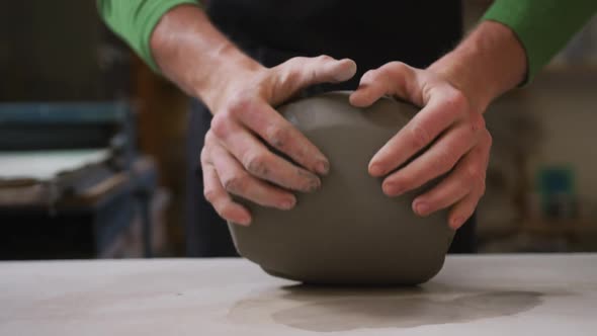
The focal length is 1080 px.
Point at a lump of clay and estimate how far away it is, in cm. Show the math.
Location: (346, 207)
Endpoints: (344, 92), (348, 282)
Span in pixels = sqrt((348 - 344)^2 + (282 - 92)^2) = 190 px
True span: about 18.0 cm
Depth = focal length * true span / span in pixels = 1080 * 18.0 / 190 = 102.3 cm
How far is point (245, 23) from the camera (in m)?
1.325
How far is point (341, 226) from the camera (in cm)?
101.4
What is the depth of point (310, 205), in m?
1.008
